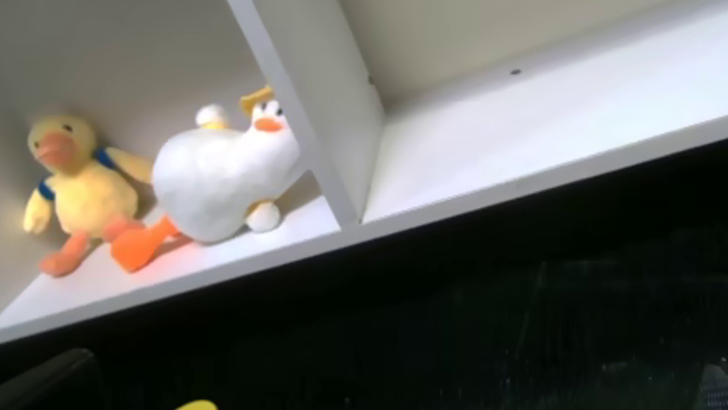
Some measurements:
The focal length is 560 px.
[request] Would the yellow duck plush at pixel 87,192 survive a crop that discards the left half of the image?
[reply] No.
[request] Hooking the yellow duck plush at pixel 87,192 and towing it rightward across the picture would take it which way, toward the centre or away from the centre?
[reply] Toward the centre.
